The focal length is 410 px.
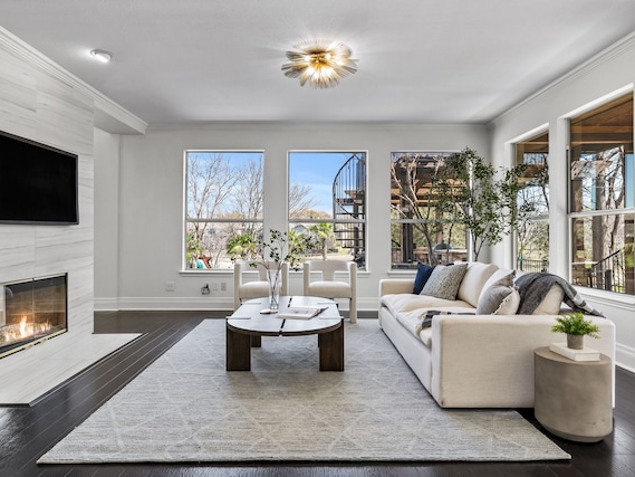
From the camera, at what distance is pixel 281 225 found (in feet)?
19.5

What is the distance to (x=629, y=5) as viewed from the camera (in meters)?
2.78

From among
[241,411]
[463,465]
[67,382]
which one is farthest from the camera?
[67,382]

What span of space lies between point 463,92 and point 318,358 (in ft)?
10.8

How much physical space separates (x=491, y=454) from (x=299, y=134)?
191 inches

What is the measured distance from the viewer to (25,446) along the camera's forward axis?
6.92ft

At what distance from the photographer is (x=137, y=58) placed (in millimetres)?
3711

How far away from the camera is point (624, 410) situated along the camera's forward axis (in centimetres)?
251

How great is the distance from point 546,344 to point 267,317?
6.67ft

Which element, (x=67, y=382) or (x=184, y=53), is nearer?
(x=67, y=382)

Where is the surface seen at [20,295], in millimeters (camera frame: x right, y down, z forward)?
(-2518, 483, 3502)

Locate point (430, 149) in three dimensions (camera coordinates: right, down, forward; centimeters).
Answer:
(165, -130, 594)

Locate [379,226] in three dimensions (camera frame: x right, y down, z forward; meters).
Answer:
(0.92, -0.18, 5.96)

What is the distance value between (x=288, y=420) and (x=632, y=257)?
10.1 ft

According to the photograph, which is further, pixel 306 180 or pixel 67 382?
pixel 306 180

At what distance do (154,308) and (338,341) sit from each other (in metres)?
3.72

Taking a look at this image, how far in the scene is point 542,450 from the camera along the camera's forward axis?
201 cm

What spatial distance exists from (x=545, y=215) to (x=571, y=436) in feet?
10.3

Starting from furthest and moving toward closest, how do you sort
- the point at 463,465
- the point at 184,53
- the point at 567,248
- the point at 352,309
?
1. the point at 352,309
2. the point at 567,248
3. the point at 184,53
4. the point at 463,465

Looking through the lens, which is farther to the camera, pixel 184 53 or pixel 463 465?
pixel 184 53

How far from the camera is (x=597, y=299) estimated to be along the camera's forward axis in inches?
146

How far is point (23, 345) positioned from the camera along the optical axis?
3555 millimetres

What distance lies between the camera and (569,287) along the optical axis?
2616 mm
